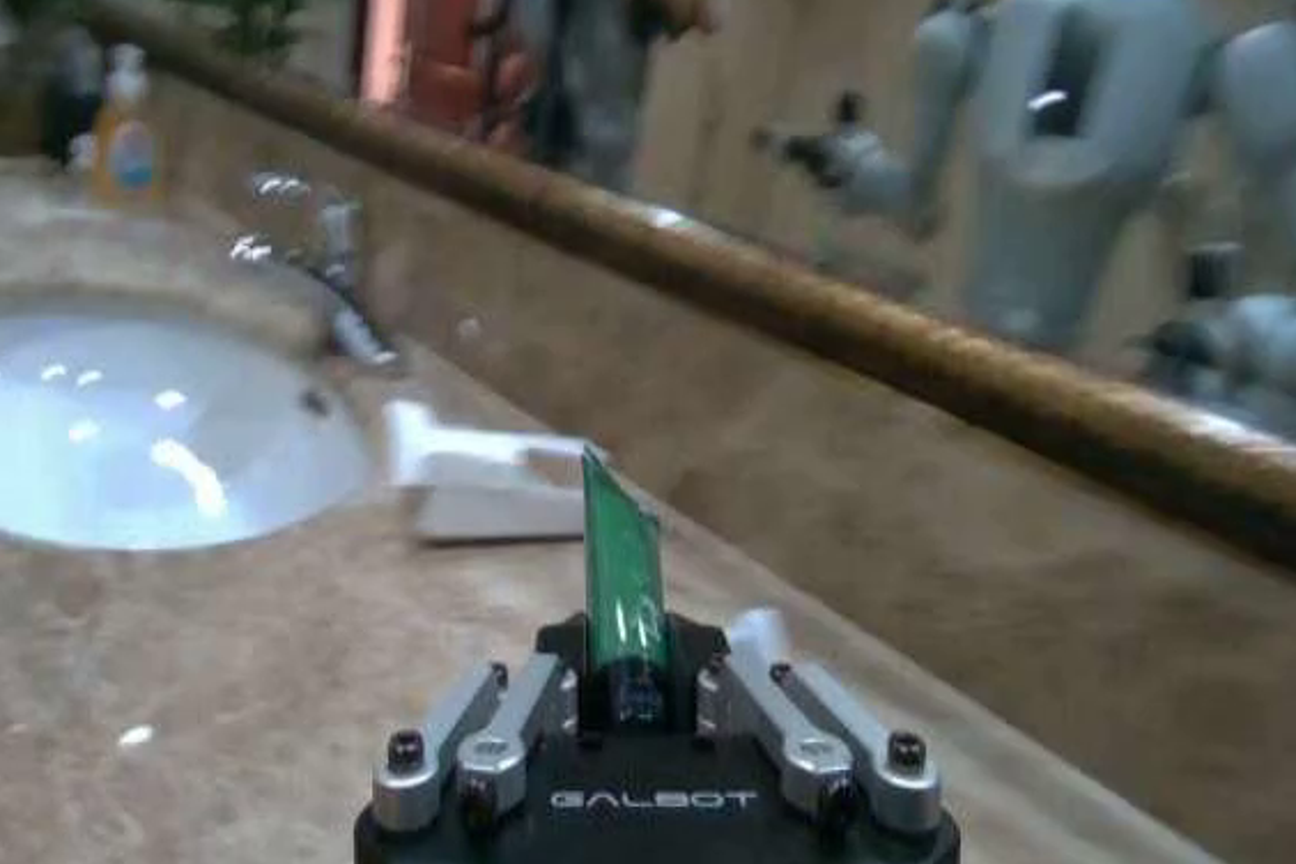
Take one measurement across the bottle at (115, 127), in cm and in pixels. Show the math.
True size ≈ 7.7 cm
Opposite edges: (95, 127), (152, 127)
Size in pixels = 152 - 95 = 57 px
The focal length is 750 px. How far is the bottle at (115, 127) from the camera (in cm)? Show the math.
Depth = focal length * true size / size in pixels = 750 * 7.7 / 57 = 101.3 cm
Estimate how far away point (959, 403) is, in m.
0.466
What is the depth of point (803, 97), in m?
2.349
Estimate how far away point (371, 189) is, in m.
0.847
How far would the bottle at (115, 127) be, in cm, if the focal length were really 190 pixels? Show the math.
Depth = focal length * true size / size in pixels = 190 * 7.7 / 57 = 25.7 cm
